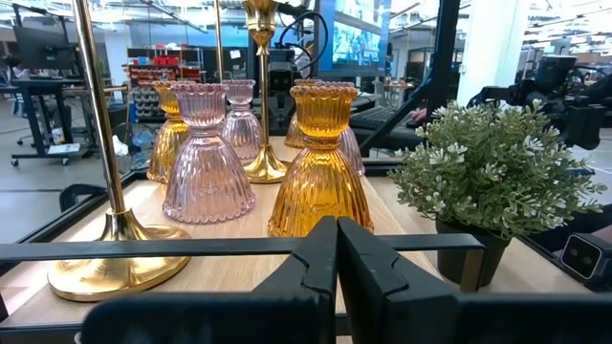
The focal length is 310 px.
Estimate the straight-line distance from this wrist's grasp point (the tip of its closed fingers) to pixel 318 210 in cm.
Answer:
7.9

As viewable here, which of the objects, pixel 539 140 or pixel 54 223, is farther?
pixel 54 223

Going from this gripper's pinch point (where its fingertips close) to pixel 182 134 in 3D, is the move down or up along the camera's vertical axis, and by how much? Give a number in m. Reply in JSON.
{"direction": "up", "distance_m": 0.060}

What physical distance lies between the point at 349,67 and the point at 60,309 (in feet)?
4.266

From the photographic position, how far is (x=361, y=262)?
74 mm

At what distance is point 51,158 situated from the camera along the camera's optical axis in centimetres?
337.0

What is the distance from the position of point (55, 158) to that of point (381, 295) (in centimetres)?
434.2

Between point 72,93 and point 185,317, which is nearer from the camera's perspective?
point 185,317

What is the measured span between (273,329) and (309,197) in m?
0.155

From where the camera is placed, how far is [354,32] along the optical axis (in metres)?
1.302

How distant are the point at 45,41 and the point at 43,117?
2.748 feet

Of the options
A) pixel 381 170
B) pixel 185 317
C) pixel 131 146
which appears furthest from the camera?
pixel 131 146

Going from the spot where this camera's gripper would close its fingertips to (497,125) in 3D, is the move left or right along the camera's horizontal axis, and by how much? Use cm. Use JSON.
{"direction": "right", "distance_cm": 17.1}

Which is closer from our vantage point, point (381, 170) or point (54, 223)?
point (54, 223)

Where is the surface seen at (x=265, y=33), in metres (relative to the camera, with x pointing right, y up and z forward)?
(-0.041, 0.132, 0.288)

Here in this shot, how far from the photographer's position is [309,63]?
69.8 cm

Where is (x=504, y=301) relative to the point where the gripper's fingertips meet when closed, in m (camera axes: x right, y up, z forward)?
(0.012, 0.005, -0.074)

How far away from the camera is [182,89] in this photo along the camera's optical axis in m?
0.211

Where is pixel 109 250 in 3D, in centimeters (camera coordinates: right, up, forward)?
(-8.7, -3.3, 13.3)

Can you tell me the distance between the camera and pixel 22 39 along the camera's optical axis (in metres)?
3.285

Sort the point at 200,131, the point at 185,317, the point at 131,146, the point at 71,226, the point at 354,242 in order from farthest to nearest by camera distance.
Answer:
1. the point at 131,146
2. the point at 71,226
3. the point at 200,131
4. the point at 354,242
5. the point at 185,317

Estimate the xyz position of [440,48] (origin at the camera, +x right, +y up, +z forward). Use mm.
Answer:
(294, 282, 686)

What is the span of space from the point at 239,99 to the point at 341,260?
0.323 metres

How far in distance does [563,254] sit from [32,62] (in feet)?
15.273

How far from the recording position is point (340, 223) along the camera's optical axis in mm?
99

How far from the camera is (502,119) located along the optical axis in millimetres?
292

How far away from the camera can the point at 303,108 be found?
0.631ft
